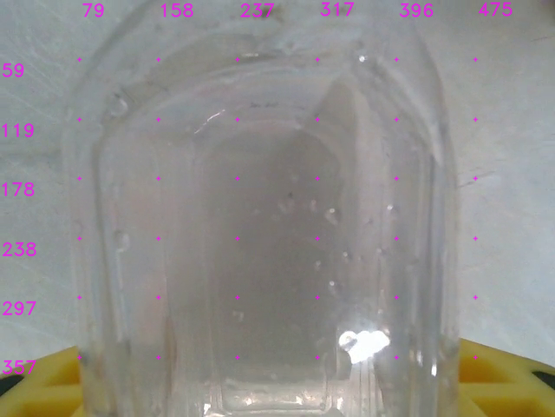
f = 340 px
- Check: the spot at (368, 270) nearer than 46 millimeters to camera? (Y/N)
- N
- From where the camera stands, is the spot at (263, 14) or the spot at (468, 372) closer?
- the spot at (468, 372)
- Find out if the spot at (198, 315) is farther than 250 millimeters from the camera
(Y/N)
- N
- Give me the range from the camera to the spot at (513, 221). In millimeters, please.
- 113 millimeters
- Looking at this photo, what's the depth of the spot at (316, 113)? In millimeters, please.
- 108 millimeters
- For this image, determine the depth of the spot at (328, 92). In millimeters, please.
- 107 millimeters
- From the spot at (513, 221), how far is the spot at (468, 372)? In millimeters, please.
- 69 millimeters
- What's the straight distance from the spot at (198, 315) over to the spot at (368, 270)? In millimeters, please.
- 58 millimeters
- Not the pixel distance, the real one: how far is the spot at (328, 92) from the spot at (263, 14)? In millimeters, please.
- 33 millimeters
